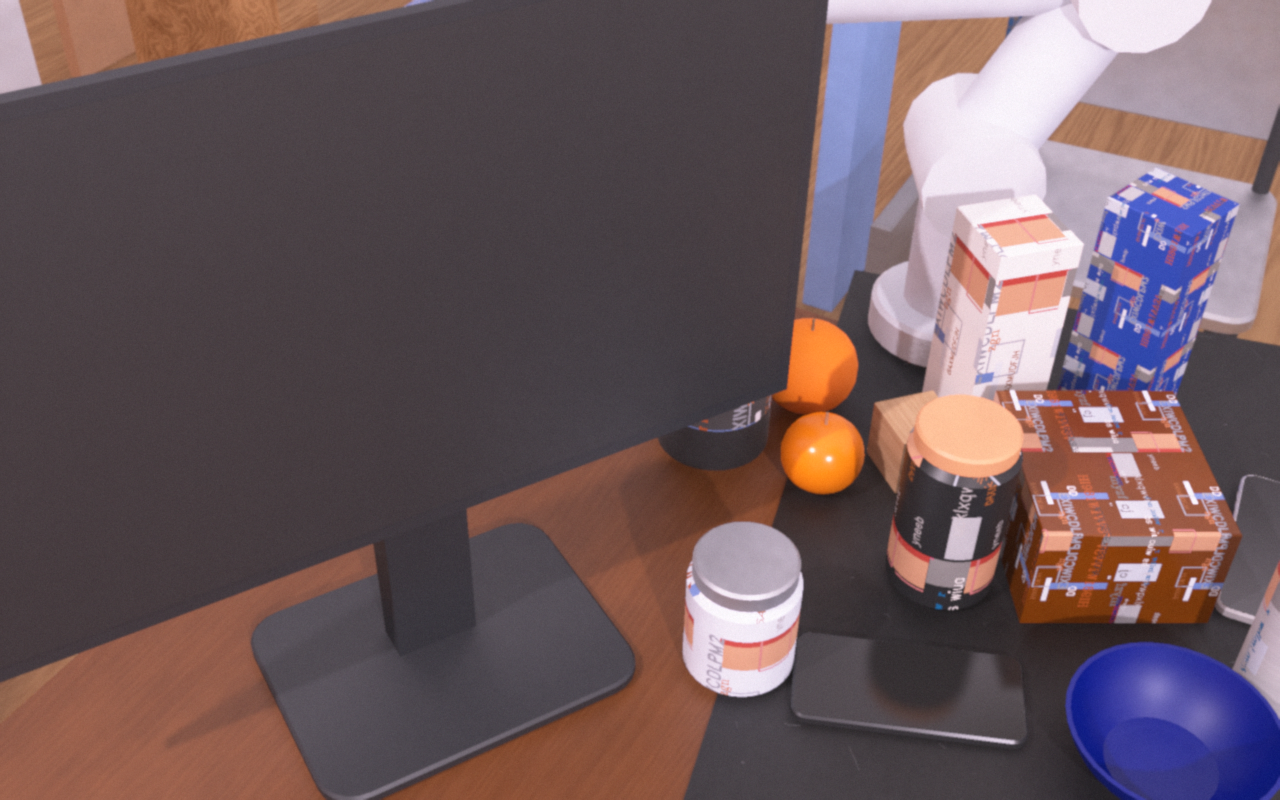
Q1. Quick one: depth of the jar @ 742,609? Answer in m. Leave out the unit.
A1. 0.877

Q2. Depth of the bowl @ 1173,726 from the viewer? Answer in m. Leave out the unit.
A2. 0.914

Q3. Is point 661,541 less than 0.51 m from the camera?
A3. nope

Q4. Nearer to camera: the monitor @ 385,338, or point 105,116?
A4. point 105,116

Q5. Check whether point 939,389 lies at a greater depth than point 787,542.
A5. yep

Q6. From the camera, how far is point 536,492? Answer in m. Leave out the unit.
A6. 1.080

Q7. So how far away from us is point 962,737 in this picture? Answer in m. Leave out the unit.
A7. 0.902

